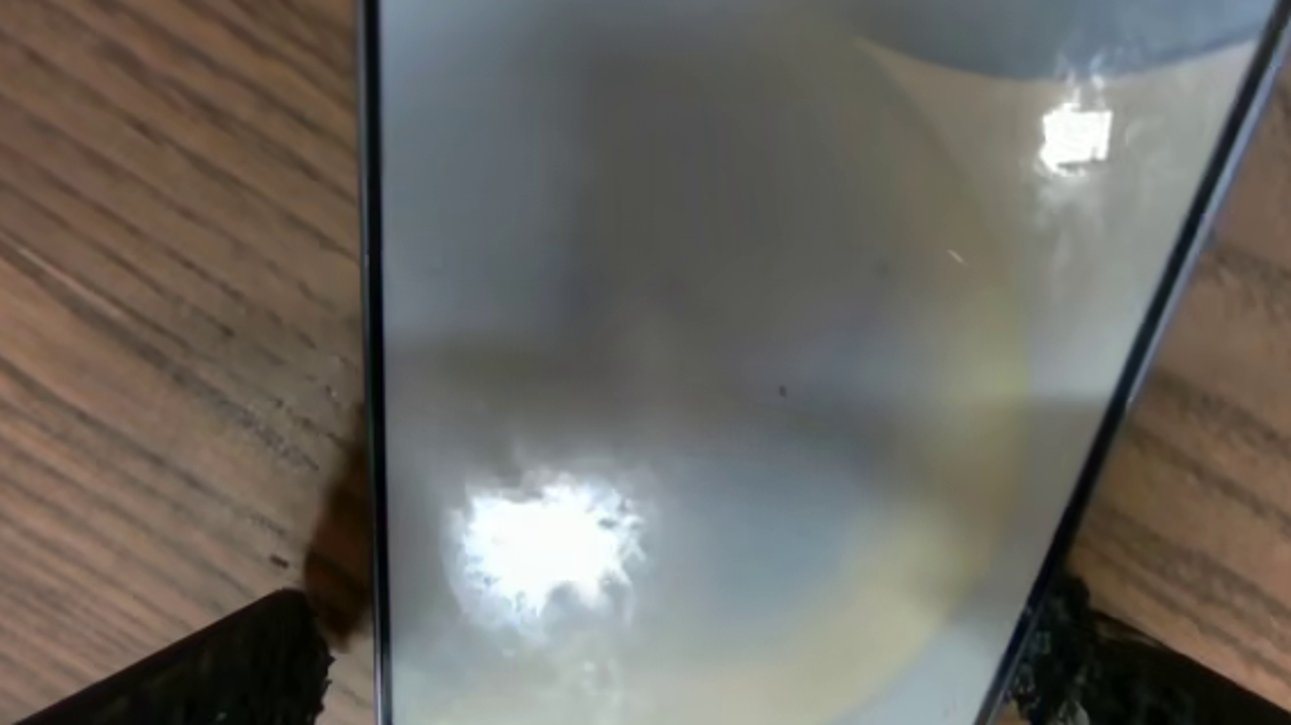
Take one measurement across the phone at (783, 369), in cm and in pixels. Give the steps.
Actual size ≈ 8.5 cm
Edges: (370, 369), (1143, 369)
Apparent size = 1143 − 370 = 773 px
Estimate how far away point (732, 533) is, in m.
0.092
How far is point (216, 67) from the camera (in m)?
0.072
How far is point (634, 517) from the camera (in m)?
0.091
